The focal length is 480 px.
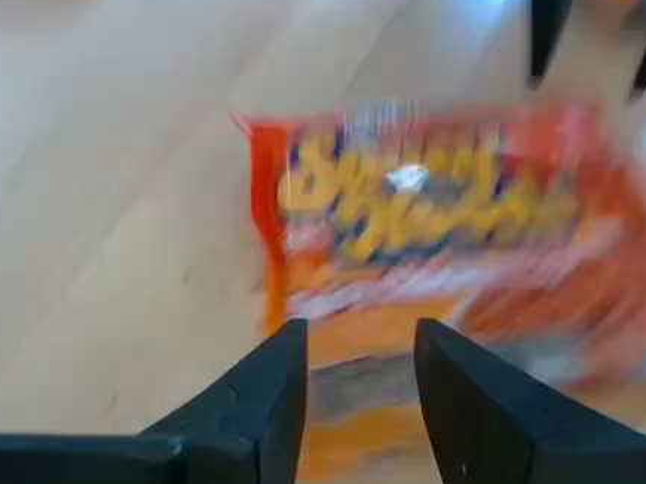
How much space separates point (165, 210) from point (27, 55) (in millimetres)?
107

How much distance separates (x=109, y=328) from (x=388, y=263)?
9.1cm

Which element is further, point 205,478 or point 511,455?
point 511,455

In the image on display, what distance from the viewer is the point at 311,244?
0.159 m

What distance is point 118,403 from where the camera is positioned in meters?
0.139

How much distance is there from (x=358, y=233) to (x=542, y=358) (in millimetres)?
67

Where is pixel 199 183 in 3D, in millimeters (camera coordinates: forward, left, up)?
(182, 47, 22)

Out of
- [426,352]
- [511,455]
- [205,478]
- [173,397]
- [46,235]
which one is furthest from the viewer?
[46,235]

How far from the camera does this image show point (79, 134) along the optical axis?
0.621 feet

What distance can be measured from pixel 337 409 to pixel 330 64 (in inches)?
6.01

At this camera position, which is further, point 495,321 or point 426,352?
point 495,321

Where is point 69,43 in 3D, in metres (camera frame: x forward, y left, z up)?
(0.215, 0.115, 0.089)

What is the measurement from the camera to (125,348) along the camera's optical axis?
0.148 meters

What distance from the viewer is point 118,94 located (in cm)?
20.2

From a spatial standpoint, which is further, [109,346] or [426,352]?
[109,346]

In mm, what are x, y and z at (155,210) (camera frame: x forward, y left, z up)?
(174, 61, 12)

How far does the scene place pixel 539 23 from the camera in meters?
0.176

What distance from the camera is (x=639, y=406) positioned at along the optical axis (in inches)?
5.70

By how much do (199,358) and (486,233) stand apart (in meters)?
0.097

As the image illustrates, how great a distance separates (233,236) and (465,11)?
17.6cm

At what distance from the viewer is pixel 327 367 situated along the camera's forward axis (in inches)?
5.81

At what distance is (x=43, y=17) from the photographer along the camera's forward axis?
22.3cm

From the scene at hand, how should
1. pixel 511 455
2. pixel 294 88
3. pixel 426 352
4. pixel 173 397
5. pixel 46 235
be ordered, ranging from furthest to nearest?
pixel 294 88 → pixel 46 235 → pixel 173 397 → pixel 426 352 → pixel 511 455
